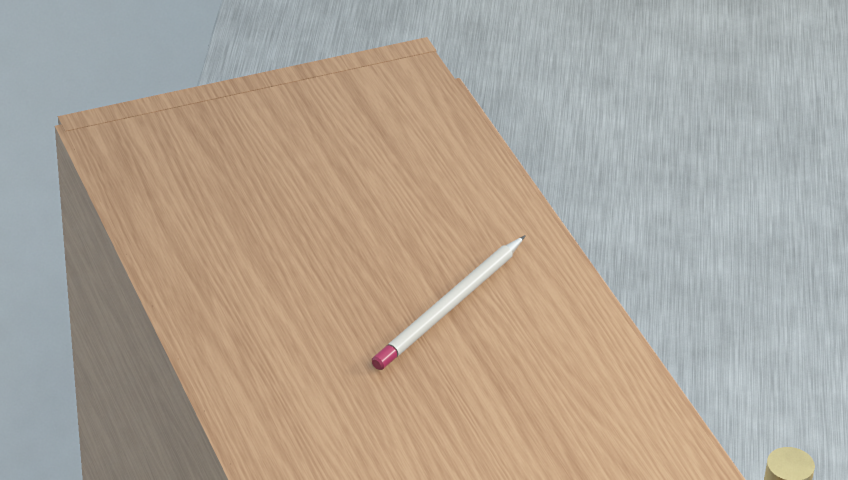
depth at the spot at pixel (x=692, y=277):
2.0 m
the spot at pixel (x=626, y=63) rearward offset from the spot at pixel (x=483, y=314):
1.1 m
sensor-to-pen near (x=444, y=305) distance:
1.1 m
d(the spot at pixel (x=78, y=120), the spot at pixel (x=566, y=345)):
0.3 m
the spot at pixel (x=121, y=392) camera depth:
1.2 m
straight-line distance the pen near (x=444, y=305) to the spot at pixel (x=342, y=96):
0.2 m
